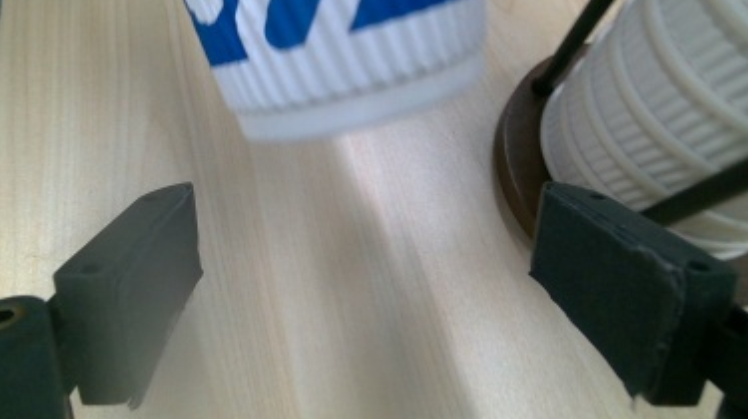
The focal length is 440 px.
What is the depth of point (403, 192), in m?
0.165
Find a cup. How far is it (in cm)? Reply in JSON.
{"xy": [340, 22], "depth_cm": 6.7}
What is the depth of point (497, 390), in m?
0.137
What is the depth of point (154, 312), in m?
0.076
